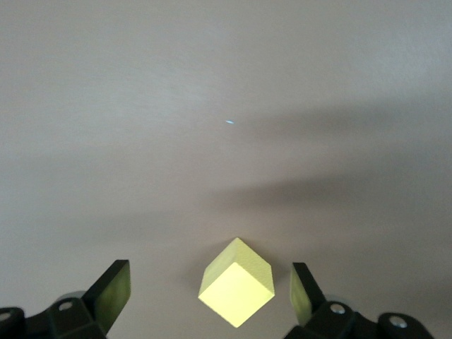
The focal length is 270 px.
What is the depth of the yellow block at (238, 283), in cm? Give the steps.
Actual size ≈ 8.6 cm
Opposite edges: (213, 310), (262, 258)
Size in the image = √((262 - 213)² + (310 - 258)²) = 71 px
Depth = focal length · actual size / size in the image = 270 · 8.6 / 71 = 32.7 cm
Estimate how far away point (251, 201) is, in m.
0.340
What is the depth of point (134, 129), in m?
0.328
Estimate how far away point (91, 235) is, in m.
0.366
